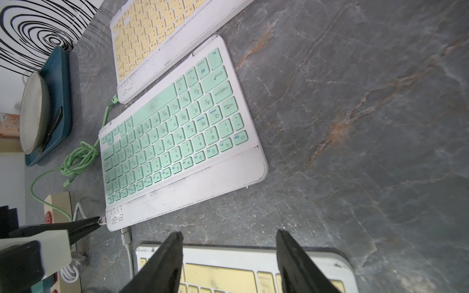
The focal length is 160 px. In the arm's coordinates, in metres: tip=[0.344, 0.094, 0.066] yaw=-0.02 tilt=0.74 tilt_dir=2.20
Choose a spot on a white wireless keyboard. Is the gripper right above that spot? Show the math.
White wireless keyboard: pixel (181, 150)
Going straight down, the gripper lands at: (261, 214)
Gap right in the image ≈ -0.093 m
Gap up in the image ≈ 0.056 m
Image right, in the arm's axes = (cos(yaw), sin(yaw)) = (cos(-0.02), sin(-0.02)) = (1.000, -0.020)
Image up, in the arm's axes = (-sin(yaw), cos(yaw)) = (0.020, 1.000)
Move = gap right * image right + gap up * image up = -0.093 * (1.000, -0.020) + 0.056 * (0.020, 1.000) = (-0.092, 0.058) m
Goal = tip + move = (0.344, 0.094) + (-0.092, 0.058) = (0.252, 0.152) m
Distance to move = sqrt((-0.092)^2 + 0.058^2) = 0.109 m
Lined up (within 0.02 m)? 0.109 >= 0.02, so no
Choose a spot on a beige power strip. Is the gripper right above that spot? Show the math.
Beige power strip: pixel (59, 199)
Going straight down, the gripper lands at: (261, 214)
Gap right in the image ≈ -0.430 m
Gap up in the image ≈ -0.028 m (measured in the arm's xy plane; from this camera angle, the point appears above the landing spot)
Image right, in the arm's axes = (cos(yaw), sin(yaw)) = (cos(-0.02), sin(-0.02)) = (1.000, -0.020)
Image up, in the arm's axes = (-sin(yaw), cos(yaw)) = (0.020, 1.000)
Move = gap right * image right + gap up * image up = -0.430 * (1.000, -0.020) + (-0.028) * (0.020, 1.000) = (-0.431, -0.019) m
Goal = tip + move = (0.344, 0.094) + (-0.431, -0.019) = (-0.087, 0.075) m
Distance to move = sqrt((-0.431)^2 + (-0.019)^2) = 0.431 m
Lined up (within 0.02 m)? 0.431 >= 0.02, so no
